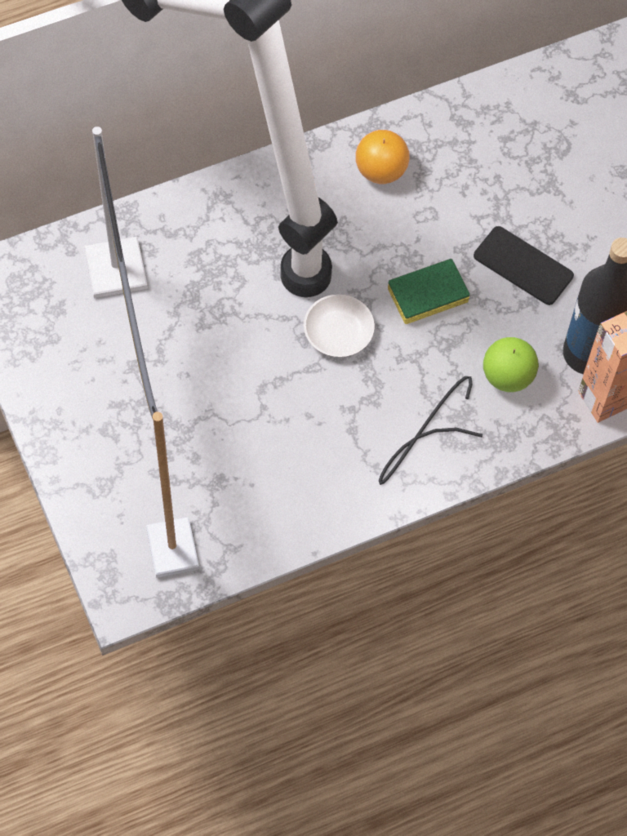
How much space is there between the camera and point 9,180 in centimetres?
301.9

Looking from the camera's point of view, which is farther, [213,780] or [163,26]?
[213,780]

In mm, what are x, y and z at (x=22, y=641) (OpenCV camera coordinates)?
(-527, 404, 3553)

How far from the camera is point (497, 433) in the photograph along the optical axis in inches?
110.26

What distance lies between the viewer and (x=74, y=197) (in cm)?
313.5

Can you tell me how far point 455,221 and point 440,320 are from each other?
0.562ft

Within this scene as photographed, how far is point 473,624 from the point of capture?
358.7 centimetres

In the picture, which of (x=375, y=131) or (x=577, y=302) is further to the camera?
(x=375, y=131)

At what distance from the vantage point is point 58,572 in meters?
3.612

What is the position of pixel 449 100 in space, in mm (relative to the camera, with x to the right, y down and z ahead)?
(211, -492, 3044)

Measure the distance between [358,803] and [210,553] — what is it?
90.4cm

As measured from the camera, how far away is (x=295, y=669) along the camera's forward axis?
139.47 inches

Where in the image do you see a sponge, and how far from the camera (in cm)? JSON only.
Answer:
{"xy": [428, 291], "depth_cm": 287.1}

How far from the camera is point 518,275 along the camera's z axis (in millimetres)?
2904

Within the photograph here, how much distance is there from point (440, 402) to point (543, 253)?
294 millimetres

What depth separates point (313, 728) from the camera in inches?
137.63

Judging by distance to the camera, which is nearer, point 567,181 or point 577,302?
point 577,302

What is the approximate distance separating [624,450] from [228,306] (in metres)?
1.147
